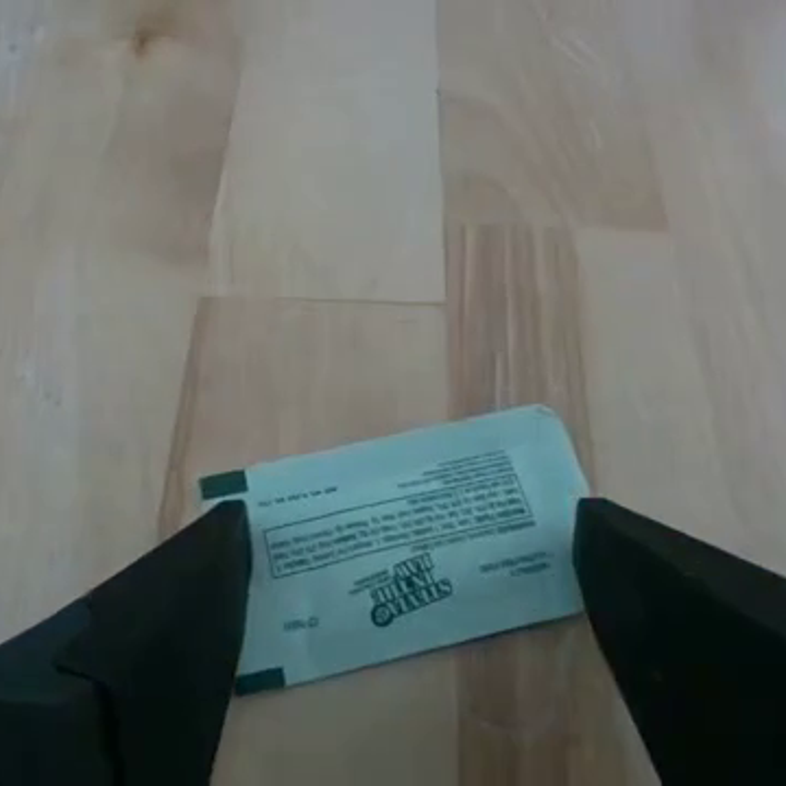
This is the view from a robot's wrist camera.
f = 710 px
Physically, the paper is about 4.5 centimetres in length.
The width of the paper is 2.9 centimetres.
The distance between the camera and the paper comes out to 9.6 centimetres.
